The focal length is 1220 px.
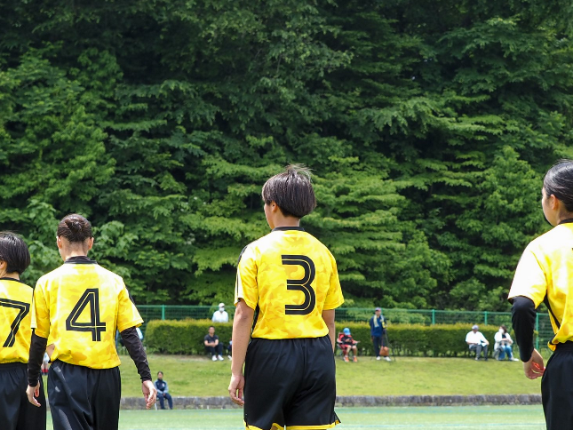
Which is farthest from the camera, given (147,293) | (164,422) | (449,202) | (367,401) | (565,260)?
(449,202)

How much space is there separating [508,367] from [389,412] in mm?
11936

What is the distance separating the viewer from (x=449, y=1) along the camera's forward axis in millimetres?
54367

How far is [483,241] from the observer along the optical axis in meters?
49.6

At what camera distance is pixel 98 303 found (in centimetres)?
714

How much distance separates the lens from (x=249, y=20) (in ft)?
148

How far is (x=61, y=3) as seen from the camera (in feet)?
148

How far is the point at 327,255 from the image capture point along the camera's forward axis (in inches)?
263

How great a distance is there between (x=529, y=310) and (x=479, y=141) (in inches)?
1852

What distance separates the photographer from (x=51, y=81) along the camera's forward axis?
4497 cm

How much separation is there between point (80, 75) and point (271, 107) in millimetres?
7669

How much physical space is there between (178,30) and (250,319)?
42.3 m

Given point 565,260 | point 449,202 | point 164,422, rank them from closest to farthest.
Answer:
point 565,260 < point 164,422 < point 449,202

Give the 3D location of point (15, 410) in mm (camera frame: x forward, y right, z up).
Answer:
(7954, -1802, -1297)

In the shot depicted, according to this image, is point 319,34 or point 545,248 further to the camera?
point 319,34

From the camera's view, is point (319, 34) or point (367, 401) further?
point (319, 34)

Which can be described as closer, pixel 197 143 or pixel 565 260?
pixel 565 260

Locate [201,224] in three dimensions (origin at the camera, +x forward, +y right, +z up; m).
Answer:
(43.57, -3.05, -0.33)

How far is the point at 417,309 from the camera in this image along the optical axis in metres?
43.7

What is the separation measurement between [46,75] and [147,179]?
5.42m

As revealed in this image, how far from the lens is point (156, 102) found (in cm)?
4712

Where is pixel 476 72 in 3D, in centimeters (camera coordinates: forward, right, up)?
(5270, 798, 599)

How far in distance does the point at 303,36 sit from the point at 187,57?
4.55 meters
